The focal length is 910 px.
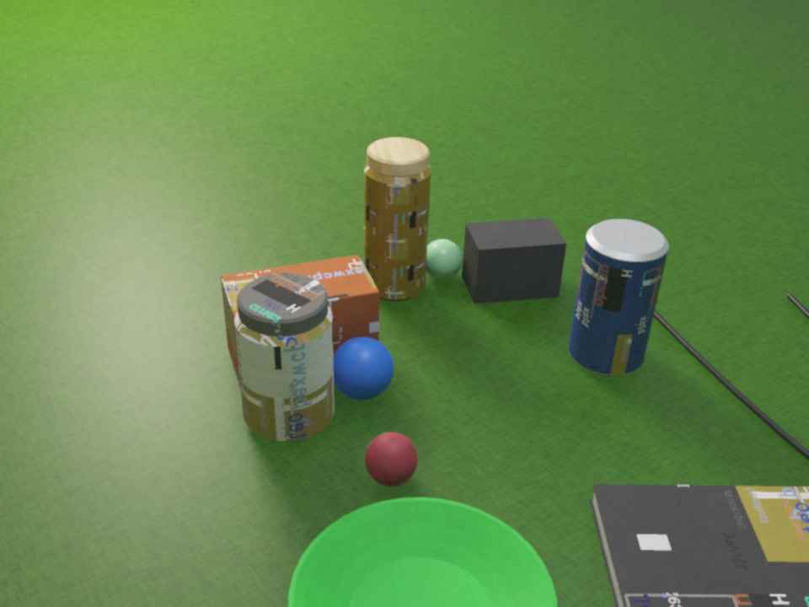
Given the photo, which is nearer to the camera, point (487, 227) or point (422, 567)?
point (422, 567)

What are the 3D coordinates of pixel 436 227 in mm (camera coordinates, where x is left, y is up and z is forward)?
(-35, 83, 991)

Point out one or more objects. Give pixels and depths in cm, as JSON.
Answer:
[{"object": "jar", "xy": [397, 217], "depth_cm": 81.0}]

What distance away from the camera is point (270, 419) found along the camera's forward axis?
2.236 ft

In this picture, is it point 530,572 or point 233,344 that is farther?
point 233,344

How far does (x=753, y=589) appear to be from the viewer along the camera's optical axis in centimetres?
57.4

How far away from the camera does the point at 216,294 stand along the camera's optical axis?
34.17 inches

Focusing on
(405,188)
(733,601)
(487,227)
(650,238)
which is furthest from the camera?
(487,227)

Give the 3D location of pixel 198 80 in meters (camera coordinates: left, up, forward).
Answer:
(0.305, 0.330, 1.343)

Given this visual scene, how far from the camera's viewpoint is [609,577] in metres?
0.599

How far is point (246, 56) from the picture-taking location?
1436 millimetres

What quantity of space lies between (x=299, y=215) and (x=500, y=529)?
505 mm

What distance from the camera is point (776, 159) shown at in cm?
116.6

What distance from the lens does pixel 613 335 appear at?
0.751m

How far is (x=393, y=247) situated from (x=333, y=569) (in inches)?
13.08

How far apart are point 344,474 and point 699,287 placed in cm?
43.4

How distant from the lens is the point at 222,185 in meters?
1.061

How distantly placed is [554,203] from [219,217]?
38.0cm
